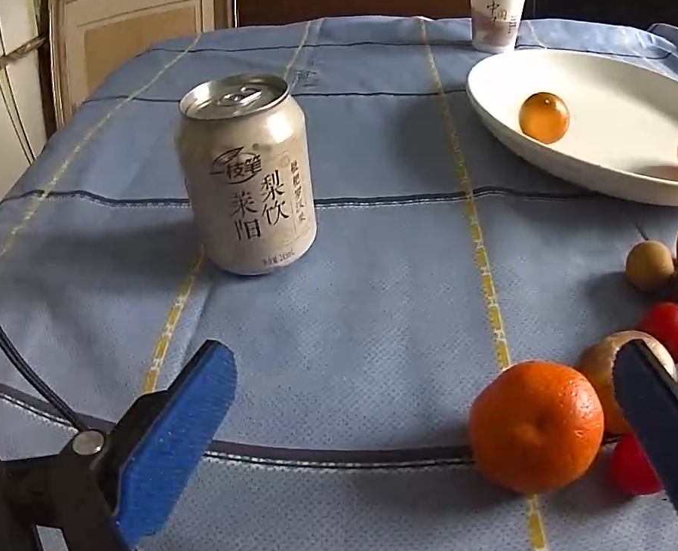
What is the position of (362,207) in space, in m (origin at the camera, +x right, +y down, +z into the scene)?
(0.014, -0.040, 0.277)

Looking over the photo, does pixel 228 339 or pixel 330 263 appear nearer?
pixel 228 339

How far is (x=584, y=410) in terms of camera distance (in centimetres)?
13.0

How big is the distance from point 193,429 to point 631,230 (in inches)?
10.27

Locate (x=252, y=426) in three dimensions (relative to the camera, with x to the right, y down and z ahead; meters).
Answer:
(-0.037, 0.062, 0.181)

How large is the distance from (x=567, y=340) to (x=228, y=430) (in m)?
0.154

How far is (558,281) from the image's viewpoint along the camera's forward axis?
0.218 m

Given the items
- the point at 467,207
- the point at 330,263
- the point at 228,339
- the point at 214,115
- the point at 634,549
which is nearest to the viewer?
the point at 634,549

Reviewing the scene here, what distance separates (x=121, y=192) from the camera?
0.310 m

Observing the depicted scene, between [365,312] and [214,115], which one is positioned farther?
[365,312]

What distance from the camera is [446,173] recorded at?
0.969 ft

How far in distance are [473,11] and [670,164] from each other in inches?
12.17

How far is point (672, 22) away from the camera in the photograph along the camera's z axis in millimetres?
992

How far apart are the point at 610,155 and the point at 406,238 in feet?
0.597

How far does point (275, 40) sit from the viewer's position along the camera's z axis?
0.538m

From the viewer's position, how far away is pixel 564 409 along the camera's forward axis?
13.0 cm

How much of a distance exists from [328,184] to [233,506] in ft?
0.674

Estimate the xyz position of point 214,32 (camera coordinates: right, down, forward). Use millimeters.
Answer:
(-194, -339, 589)

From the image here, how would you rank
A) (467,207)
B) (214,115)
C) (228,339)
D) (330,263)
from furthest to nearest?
1. (467,207)
2. (330,263)
3. (228,339)
4. (214,115)

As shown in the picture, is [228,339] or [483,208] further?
[483,208]

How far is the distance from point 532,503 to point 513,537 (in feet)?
0.052

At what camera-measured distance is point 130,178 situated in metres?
0.322

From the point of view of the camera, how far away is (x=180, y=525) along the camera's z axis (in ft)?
0.494
